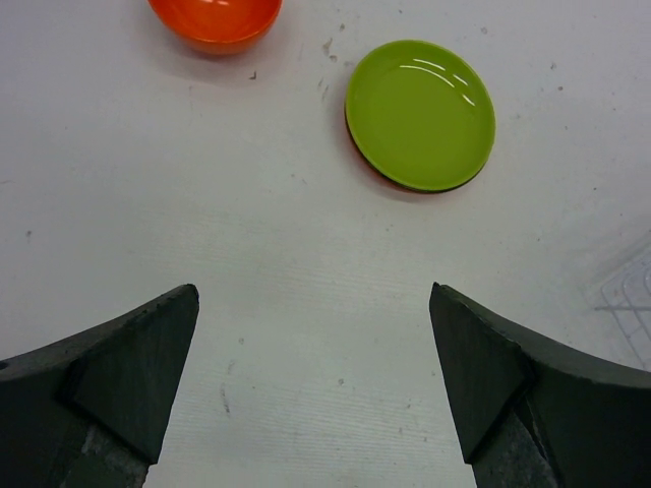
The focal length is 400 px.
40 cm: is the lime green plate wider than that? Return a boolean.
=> false
